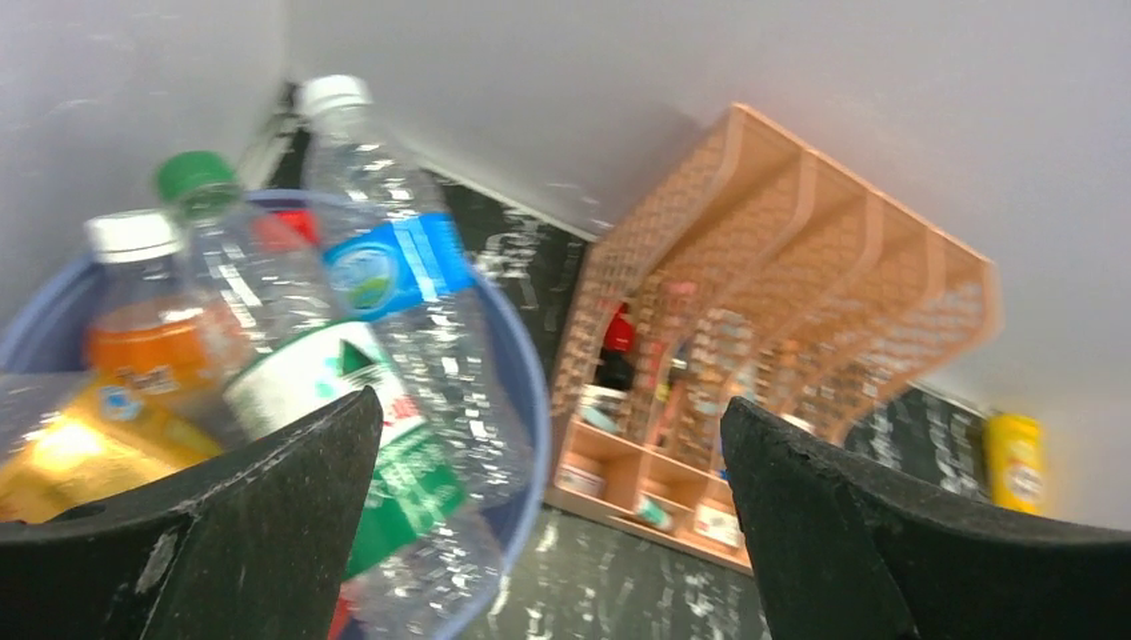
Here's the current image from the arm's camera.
If I tell you to grab whichever is farther right in the image, which do you take, the cap seen at x=131, y=236 or the yellow bottle seen at x=1015, y=454?

the yellow bottle

If a background remover erased everything farther away than the nearer of the yellow bottle seen at x=1015, y=454 and the cap seen at x=131, y=236, would the yellow bottle seen at x=1015, y=454 be erased?

yes

After rotating the photo 90 degrees clockwise, is the cap seen at x=131, y=236 higher or lower than the yellow bottle seen at x=1015, y=454?

higher

Would the cap seen at x=131, y=236 need a longer hook than the yellow bottle seen at x=1015, y=454 to pull it in to the camera?

no

If a level laser beam moves upward across the image from its bottom, which of the yellow bottle seen at x=1015, y=454 or the cap seen at x=131, y=236 does it cross first?

the yellow bottle

